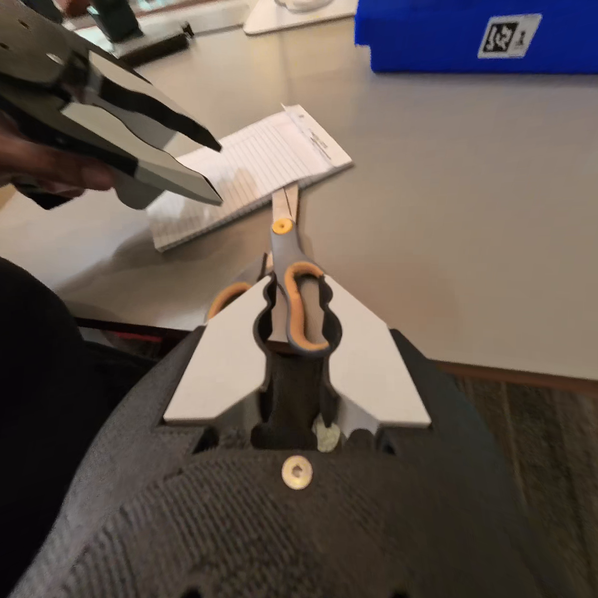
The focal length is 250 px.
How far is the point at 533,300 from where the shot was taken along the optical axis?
0.157 metres

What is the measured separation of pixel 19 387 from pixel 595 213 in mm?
383

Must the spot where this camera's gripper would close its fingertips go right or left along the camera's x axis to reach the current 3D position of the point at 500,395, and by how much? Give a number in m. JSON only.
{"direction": "right", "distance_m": 0.735}

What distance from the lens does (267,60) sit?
383mm

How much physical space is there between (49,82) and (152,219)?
12.1 cm

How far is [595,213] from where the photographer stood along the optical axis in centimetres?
17.6

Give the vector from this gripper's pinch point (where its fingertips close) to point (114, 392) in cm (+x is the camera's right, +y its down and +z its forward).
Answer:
(-13.8, 8.4, 3.5)

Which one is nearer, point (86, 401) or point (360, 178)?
point (86, 401)

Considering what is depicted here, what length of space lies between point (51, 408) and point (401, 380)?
19.7 centimetres

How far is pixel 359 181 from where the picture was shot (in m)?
0.231

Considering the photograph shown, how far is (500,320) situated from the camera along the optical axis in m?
0.156

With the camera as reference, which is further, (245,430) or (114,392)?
(114,392)

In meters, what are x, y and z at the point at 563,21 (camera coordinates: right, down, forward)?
(0.230, -0.241, 0.218)

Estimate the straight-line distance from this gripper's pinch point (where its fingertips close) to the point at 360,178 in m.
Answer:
0.139

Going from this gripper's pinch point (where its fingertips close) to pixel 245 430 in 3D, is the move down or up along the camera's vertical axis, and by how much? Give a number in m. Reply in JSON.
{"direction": "down", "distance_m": 0.053}

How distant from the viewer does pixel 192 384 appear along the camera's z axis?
2.83 inches

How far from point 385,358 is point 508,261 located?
153 millimetres

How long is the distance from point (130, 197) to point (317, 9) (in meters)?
0.505

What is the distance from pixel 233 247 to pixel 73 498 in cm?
19.2

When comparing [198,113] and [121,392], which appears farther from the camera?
[198,113]

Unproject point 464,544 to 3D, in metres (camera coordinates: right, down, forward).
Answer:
(0.027, 0.040, 0.041)

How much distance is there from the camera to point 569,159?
0.200 meters

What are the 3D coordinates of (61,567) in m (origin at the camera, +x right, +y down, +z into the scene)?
(-0.039, 0.044, 0.041)

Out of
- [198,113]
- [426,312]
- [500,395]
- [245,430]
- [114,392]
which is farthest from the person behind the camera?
[500,395]

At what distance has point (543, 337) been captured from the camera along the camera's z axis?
0.147 metres

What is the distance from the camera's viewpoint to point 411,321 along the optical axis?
0.165 metres

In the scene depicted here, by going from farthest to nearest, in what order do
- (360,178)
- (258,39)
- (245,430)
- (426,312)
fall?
(258,39)
(360,178)
(426,312)
(245,430)
